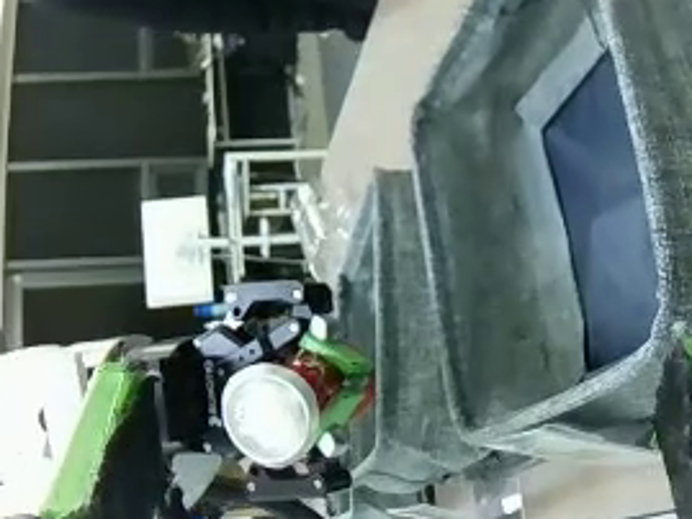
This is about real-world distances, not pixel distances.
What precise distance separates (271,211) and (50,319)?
5.096 ft

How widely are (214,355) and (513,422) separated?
7.01 inches

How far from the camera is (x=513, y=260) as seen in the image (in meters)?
0.597

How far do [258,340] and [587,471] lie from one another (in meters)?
0.226

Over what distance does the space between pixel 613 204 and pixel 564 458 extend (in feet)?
0.591

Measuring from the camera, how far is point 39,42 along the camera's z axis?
19.067ft

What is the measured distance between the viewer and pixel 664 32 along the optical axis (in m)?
0.337

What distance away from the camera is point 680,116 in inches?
12.68

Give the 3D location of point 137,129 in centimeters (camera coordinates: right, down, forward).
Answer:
(-133.0, -81.0, 584.4)

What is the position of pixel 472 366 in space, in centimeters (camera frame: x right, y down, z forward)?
(7.6, 6.6, 57.0)

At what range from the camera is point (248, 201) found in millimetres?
5709

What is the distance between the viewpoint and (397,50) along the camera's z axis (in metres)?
0.975

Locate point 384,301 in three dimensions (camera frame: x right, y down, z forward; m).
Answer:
(0.026, 0.029, 0.646)

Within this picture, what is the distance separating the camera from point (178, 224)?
18.155 feet

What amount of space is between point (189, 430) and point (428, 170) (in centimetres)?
22.3

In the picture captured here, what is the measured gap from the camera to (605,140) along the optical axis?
50.7 cm

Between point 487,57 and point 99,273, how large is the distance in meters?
5.461

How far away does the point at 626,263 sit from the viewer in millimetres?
495
